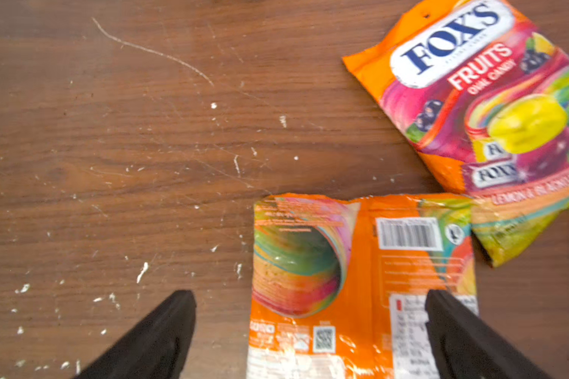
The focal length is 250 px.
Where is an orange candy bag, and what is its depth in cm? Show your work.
Pixel: (516, 129)
Endpoints: (424, 161), (567, 55)
Apparent size = √((567 - 424)² + (161 - 55)²) = 178 px
Physical size ≈ 12.8 cm
Distance = focal length × physical size / apparent size = 250 × 12.8 / 178 = 18.0 cm
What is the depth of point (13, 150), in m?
0.211
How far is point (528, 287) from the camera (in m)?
0.159
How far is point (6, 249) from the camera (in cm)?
18.8
